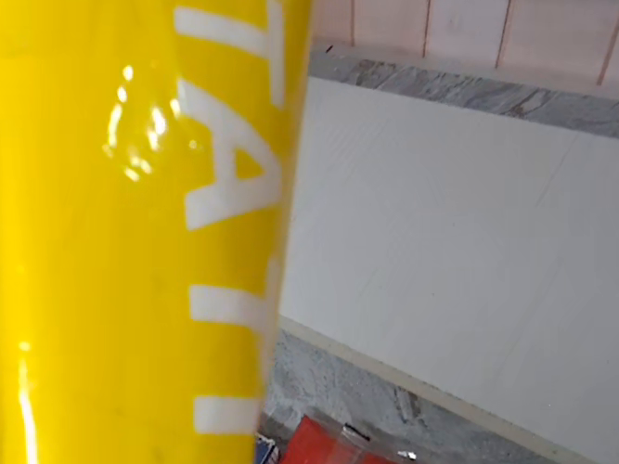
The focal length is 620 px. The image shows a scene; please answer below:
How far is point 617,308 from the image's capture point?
39.8cm

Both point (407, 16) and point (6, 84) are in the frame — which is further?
point (407, 16)

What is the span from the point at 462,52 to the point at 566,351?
0.354m

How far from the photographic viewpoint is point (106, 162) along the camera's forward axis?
0.197 feet

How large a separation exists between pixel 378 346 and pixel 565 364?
0.090 metres

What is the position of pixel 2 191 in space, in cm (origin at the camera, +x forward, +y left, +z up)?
(5.9, 3.1, 0.4)

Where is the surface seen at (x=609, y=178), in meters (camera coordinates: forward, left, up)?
(0.454, -0.165, 0.025)

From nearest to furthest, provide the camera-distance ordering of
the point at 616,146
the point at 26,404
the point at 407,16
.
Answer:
the point at 26,404 < the point at 616,146 < the point at 407,16

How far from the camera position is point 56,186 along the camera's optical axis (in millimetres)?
59

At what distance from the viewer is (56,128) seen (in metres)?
0.060

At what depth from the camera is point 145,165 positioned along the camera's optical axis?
61 mm

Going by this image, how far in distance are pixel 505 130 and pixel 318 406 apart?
0.213 meters

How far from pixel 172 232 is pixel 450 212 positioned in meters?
0.398

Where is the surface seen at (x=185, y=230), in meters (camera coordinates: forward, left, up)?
(0.062, 0.013, 0.000)

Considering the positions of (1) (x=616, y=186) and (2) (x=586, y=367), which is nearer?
(2) (x=586, y=367)

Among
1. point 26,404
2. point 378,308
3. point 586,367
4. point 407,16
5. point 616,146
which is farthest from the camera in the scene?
point 407,16

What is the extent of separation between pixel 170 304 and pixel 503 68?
0.637 m

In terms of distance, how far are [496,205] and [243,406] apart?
15.81 inches

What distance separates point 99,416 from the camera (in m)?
0.057

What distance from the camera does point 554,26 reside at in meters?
0.617

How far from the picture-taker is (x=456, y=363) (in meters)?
0.382

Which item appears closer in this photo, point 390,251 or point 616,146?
point 390,251

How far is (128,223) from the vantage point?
60mm
